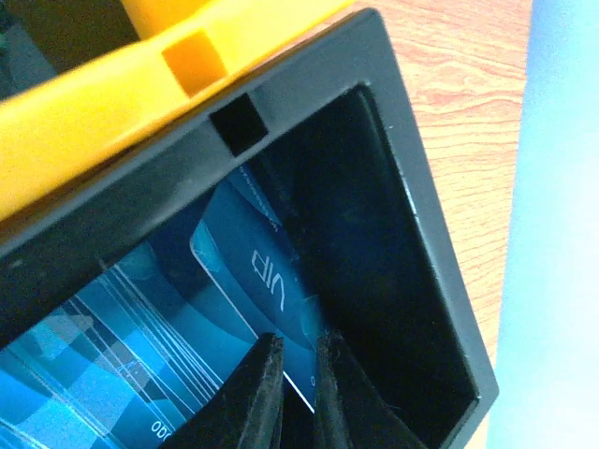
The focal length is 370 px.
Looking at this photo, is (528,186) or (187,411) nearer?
(187,411)

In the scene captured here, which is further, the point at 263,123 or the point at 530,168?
the point at 530,168

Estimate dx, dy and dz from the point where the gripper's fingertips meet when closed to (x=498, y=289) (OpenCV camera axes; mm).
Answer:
(147, 17, 175)

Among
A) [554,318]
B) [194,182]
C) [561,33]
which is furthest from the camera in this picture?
[554,318]

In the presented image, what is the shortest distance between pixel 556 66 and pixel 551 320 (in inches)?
7.72

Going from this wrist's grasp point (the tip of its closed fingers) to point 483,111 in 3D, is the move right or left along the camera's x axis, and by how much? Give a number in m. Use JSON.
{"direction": "right", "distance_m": 0.111}

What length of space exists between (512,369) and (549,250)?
0.115 metres

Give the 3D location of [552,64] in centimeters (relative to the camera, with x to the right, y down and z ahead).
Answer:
(18.7, -11.7, 26.7)

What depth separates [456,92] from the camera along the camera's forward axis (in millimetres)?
204

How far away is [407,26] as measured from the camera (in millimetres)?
175

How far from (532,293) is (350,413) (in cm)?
31.1

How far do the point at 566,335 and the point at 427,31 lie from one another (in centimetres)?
25.9

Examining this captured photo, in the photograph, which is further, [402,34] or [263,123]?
[402,34]

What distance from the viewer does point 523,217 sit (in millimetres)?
298

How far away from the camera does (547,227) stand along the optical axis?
0.286m

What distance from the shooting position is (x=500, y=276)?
26.9 centimetres

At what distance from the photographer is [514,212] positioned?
0.990 feet

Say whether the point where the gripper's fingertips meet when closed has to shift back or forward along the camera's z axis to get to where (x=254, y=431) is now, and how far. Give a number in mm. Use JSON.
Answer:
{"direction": "back", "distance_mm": 41}

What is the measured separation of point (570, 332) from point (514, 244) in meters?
0.078

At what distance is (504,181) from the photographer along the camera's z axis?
24.9 cm

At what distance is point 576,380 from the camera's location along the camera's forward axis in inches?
11.31

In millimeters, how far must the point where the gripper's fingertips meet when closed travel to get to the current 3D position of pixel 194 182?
57

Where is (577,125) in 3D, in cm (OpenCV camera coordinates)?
(20.1, -7.0, 26.2)

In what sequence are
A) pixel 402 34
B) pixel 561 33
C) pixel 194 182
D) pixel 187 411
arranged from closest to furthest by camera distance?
pixel 194 182 → pixel 187 411 → pixel 402 34 → pixel 561 33

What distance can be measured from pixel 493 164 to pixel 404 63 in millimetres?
104

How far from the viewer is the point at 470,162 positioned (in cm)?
22.3

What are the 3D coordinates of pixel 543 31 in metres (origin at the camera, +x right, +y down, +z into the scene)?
(0.180, -0.141, 0.267)
